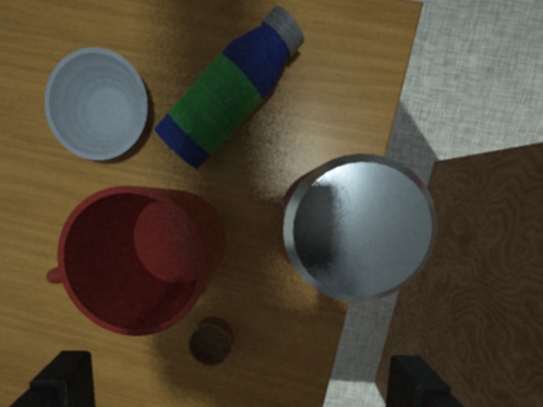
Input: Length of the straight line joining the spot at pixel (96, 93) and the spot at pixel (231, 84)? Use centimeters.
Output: 12.2
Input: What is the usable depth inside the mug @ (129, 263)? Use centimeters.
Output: 8.8
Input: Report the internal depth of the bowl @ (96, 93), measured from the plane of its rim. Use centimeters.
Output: 2.0
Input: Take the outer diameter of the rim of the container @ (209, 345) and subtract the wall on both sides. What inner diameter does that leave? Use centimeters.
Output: 3.4
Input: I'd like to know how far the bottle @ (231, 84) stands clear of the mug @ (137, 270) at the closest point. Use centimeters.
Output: 1.9
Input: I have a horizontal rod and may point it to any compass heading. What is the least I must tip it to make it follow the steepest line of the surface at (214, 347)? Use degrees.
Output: 0
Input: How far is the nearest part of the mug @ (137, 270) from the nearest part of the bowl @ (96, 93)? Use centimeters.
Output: 3.5
